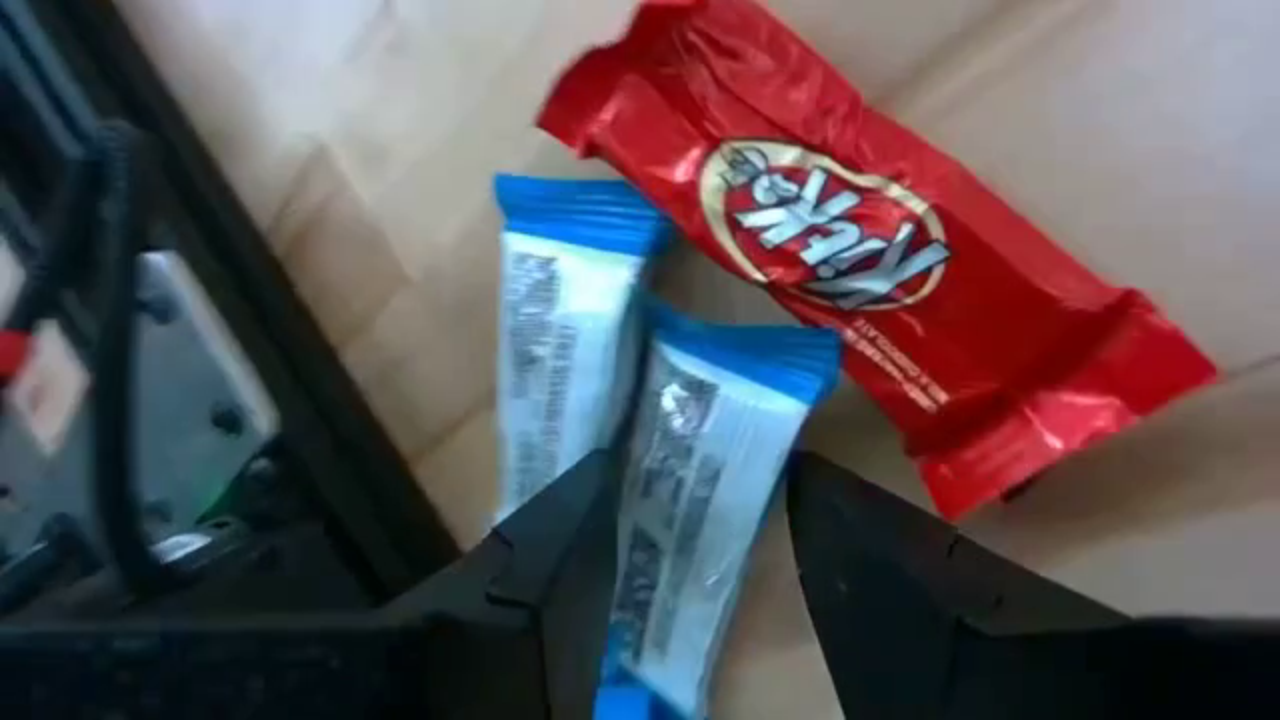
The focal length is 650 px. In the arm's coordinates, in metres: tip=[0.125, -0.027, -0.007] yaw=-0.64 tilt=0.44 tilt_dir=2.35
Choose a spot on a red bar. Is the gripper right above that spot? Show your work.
Red bar: at (851, 221)
Going straight down, the gripper lands at: (705, 478)
Offset right in the image: about 0.021 m
Offset up in the image: about 0.043 m
Image right, in the arm's axes = (cos(yaw), sin(yaw)) = (cos(-0.64), sin(-0.64)) = (0.802, -0.597)
Image up, in the arm's axes = (-sin(yaw), cos(yaw)) = (0.597, 0.802)
Move = offset right * image right + offset up * image up = 0.021 * (0.802, -0.597) + 0.043 * (0.597, 0.802) = (0.043, 0.022) m
New position = tip + move = (0.125, -0.027) + (0.043, 0.022) = (0.168, -0.005) m
Distance to move = sqrt(0.043^2 + 0.022^2) = 0.048 m
Lined up (within 0.02 m)? 0.048 >= 0.02, so no
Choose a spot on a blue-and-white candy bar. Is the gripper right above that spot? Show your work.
Blue-and-white candy bar: at (705, 451)
Going straight down, the gripper lands at: (705, 478)
Offset right in the image: about 0.003 m
Offset up in the image: about 0.008 m
Image right, in the arm's axes = (cos(yaw), sin(yaw)) = (cos(-0.64), sin(-0.64)) = (0.802, -0.597)
Image up, in the arm's axes = (-sin(yaw), cos(yaw)) = (0.597, 0.802)
Move = offset right * image right + offset up * image up = 0.003 * (0.802, -0.597) + 0.008 * (0.597, 0.802) = (0.007, 0.005) m
New position = tip + move = (0.125, -0.027) + (0.007, 0.005) = (0.132, -0.022) m
Distance to move = sqrt(0.007^2 + 0.005^2) = 0.009 m
Lined up (within 0.02 m)? 0.009 < 0.02, so yes
